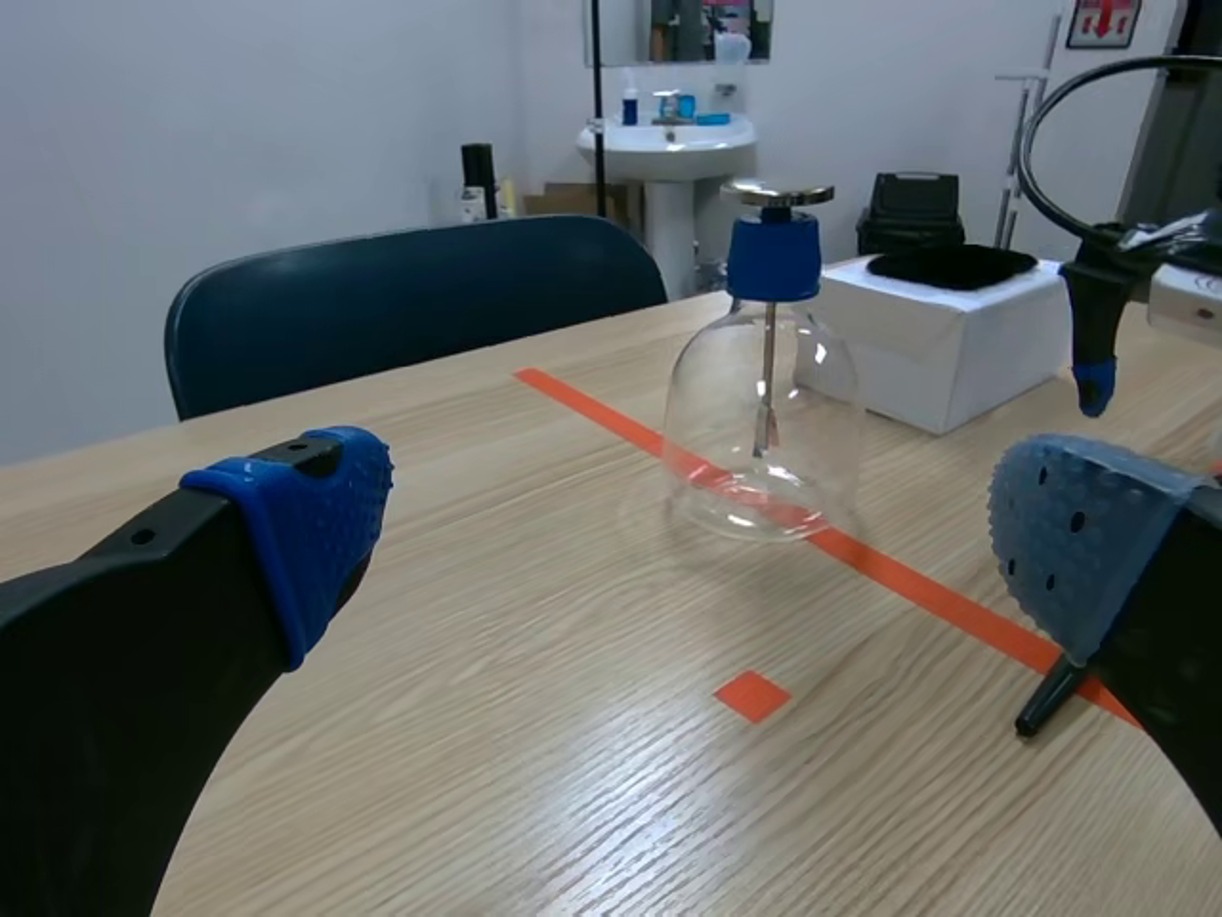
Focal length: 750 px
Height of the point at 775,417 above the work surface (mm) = 62
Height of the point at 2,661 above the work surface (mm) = 157
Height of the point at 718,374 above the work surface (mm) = 77
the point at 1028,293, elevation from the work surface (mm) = 79
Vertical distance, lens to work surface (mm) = 194
